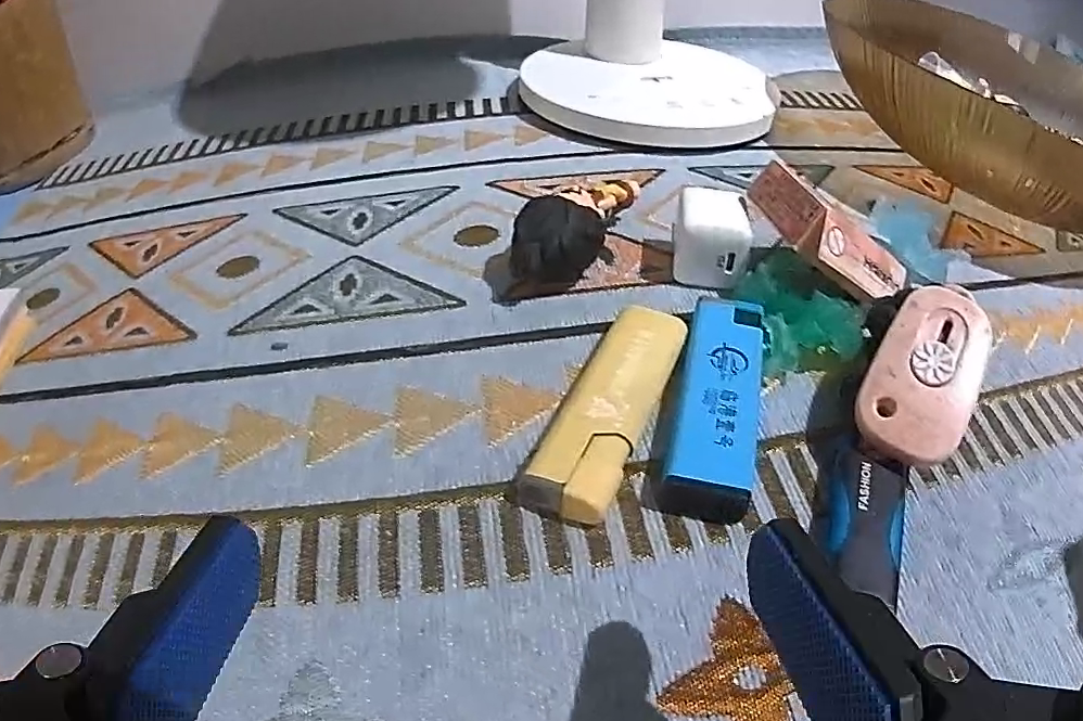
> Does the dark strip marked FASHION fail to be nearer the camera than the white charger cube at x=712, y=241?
No.
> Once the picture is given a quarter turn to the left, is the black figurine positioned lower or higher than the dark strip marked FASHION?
Lower.
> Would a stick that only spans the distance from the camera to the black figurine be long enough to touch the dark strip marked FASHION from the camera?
Yes.
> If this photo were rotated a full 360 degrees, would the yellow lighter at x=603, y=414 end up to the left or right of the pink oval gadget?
Left.
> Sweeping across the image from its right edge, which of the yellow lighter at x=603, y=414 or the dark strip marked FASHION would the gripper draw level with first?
The dark strip marked FASHION.
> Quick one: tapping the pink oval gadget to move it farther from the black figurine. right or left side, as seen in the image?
Left.
